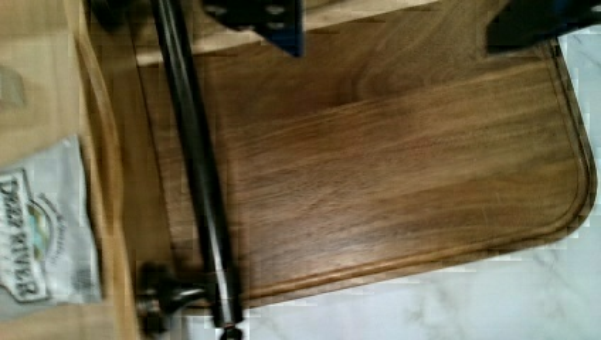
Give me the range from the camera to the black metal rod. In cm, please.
30.9 cm
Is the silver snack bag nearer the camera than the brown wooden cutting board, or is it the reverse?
The silver snack bag
